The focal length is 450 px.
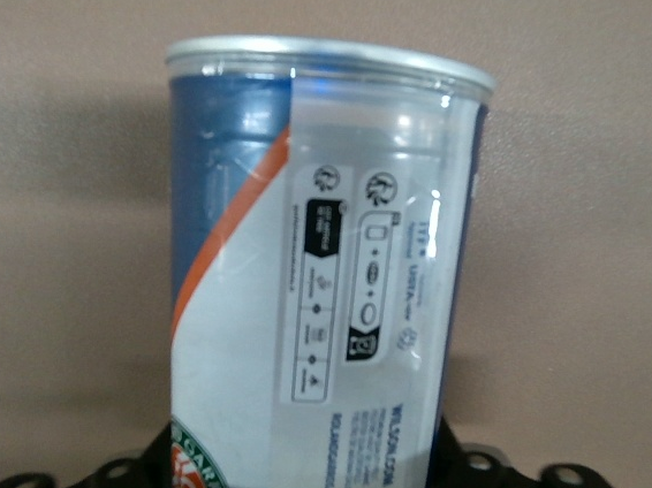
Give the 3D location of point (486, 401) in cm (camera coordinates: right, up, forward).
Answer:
(6.0, -5.9, 16.4)

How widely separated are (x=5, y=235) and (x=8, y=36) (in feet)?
0.216

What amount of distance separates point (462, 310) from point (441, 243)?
0.070 m

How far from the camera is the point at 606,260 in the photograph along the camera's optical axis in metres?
0.150

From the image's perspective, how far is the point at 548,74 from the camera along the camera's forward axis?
139 millimetres

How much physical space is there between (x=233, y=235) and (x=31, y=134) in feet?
0.350

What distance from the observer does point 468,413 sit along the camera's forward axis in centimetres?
16.5

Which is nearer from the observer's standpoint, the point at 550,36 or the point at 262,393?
the point at 262,393

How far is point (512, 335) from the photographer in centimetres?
15.7

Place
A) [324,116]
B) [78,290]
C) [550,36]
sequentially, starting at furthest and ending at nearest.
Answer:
[78,290] → [550,36] → [324,116]

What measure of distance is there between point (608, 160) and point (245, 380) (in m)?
0.133

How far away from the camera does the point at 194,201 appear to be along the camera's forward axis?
93 millimetres

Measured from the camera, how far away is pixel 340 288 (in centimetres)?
8.8

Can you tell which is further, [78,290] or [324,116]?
[78,290]

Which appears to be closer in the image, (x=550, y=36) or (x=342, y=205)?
(x=342, y=205)

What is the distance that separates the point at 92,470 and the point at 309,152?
0.559 feet

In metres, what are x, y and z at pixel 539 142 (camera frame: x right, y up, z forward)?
(0.070, 0.033, 0.143)

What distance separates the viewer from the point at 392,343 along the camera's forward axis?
9.4cm

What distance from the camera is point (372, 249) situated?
0.087 metres

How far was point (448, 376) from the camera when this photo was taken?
0.163 m

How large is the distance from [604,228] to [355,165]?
11.1cm

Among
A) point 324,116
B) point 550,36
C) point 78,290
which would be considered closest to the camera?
point 324,116

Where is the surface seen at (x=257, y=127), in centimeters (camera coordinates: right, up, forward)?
(-1.3, 2.2, 8.4)
